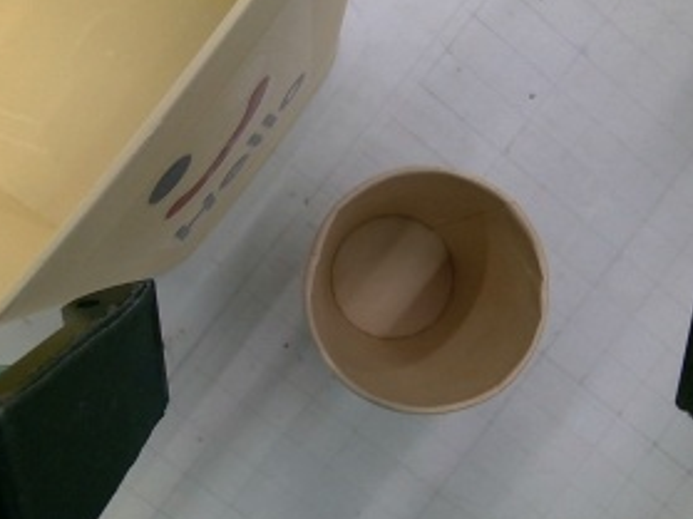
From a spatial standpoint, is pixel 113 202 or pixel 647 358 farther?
pixel 647 358

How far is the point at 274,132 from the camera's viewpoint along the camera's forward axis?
0.20 m

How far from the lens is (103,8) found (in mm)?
225

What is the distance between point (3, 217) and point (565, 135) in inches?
9.03

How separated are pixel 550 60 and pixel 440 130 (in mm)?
60

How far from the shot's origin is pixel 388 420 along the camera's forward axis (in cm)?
23.8

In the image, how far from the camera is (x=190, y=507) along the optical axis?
0.23 meters

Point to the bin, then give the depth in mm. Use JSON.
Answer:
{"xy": [28, 135], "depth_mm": 224}

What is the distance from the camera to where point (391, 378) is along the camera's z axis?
18.0 centimetres

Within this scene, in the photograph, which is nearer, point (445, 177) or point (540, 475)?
point (445, 177)

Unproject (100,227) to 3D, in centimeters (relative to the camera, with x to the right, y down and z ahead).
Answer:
(-4.5, -0.6, 10.1)

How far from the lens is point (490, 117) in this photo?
0.24 meters

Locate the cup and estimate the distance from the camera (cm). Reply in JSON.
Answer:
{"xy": [425, 294], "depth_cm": 23.6}

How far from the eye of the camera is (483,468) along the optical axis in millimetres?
241

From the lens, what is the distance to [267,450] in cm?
23.5

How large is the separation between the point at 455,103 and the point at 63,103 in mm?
164

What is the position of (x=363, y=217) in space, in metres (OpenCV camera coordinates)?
(0.007, -0.016, 0.210)

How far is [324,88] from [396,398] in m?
0.14

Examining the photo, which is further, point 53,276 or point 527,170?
point 527,170
